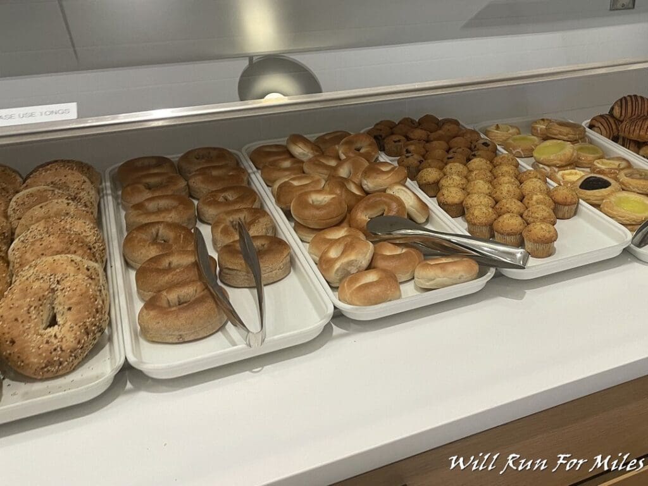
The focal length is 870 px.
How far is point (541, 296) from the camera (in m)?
1.337
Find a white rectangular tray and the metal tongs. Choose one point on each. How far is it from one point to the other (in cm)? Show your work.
White rectangular tray: at (406, 287), depth ≈ 133.1 cm
Metal tongs: at (446, 243), depth ≈ 135.5 cm
Gap across the image ≈ 9.3 cm
Depth gap = 135.5 - 133.1 = 2.4 cm
Distance = √(gap across the image² + depth gap²) = √(9.3² + 2.4²) = 9.6 cm
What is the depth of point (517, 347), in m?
1.242
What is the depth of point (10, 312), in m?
1.170
